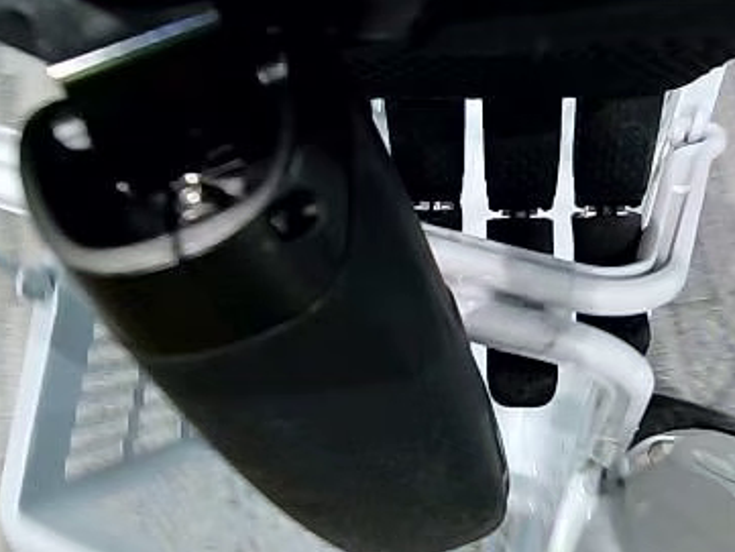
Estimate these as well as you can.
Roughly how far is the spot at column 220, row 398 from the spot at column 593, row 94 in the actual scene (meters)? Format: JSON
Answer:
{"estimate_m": 0.056}
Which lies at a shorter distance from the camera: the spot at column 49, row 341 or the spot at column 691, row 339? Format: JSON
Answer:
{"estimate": "spot at column 49, row 341"}
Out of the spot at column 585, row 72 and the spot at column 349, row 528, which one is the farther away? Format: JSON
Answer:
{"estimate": "spot at column 349, row 528"}
